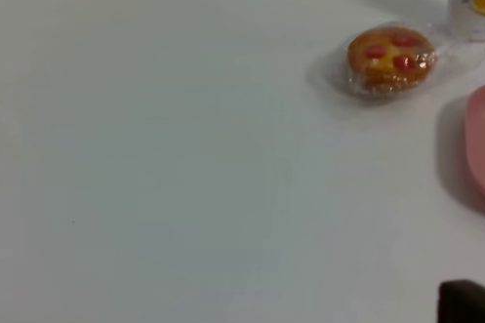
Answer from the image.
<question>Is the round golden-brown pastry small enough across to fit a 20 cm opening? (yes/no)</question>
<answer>yes</answer>
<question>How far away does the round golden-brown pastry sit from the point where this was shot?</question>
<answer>49.6 cm</answer>
